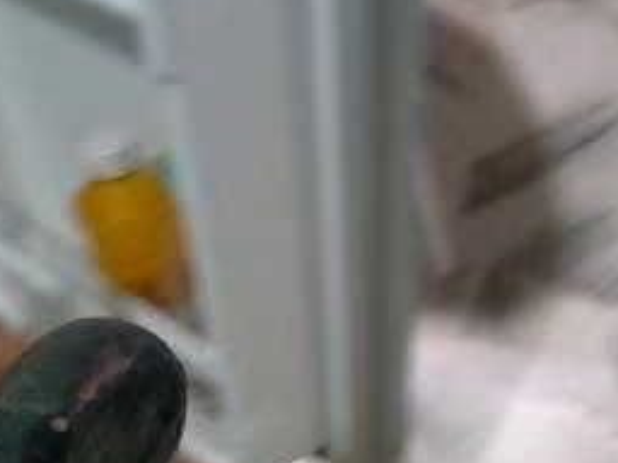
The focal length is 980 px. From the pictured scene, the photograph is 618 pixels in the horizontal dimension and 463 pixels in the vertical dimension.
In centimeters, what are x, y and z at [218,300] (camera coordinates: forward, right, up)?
(47.8, -4.3, -3.4)

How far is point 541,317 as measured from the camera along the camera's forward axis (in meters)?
1.138

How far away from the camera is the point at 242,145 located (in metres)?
0.447

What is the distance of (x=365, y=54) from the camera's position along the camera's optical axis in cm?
43.8

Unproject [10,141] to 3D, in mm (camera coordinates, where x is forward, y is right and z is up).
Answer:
(742, -215, 63)

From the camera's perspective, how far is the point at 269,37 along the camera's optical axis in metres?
0.421

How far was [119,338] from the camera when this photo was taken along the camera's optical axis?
9.1 cm

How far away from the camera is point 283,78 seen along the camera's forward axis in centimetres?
44.3

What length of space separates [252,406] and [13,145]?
31.1 cm

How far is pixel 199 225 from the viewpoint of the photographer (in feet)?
1.470

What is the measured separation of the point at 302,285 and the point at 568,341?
2.224 feet

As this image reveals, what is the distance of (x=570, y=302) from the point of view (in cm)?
115.8

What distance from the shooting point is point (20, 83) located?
2.253 ft

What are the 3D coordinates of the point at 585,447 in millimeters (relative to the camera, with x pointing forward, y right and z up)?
(996, 293, -230)
